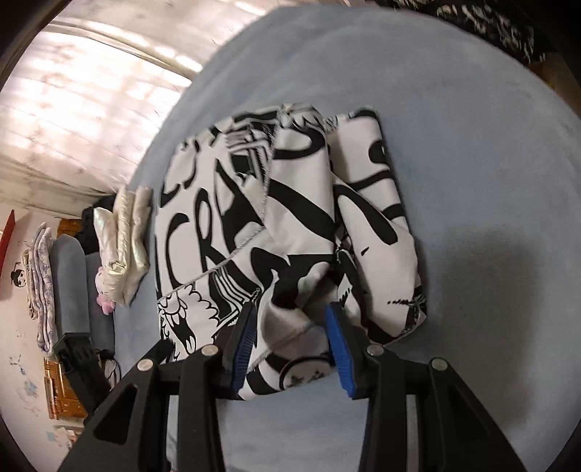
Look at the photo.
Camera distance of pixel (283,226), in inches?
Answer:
Maybe 6.5 in.
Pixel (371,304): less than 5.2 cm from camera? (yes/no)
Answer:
No
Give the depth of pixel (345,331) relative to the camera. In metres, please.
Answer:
I'd estimate 0.087 m.
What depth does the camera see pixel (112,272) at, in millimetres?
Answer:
I'd estimate 473 mm.
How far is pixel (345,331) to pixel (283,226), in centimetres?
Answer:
Roughly 9.7 cm in a straight line.
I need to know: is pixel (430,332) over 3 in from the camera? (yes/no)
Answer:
Yes
